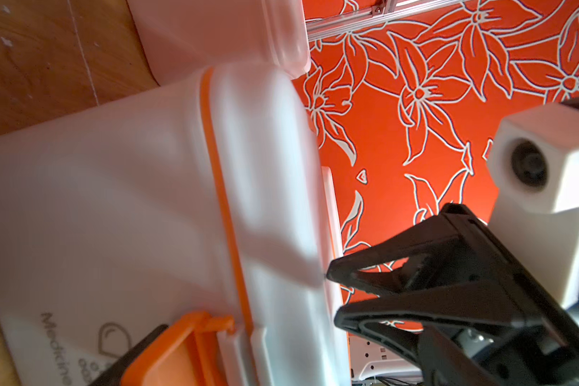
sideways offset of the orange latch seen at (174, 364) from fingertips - Left: 3.9 cm
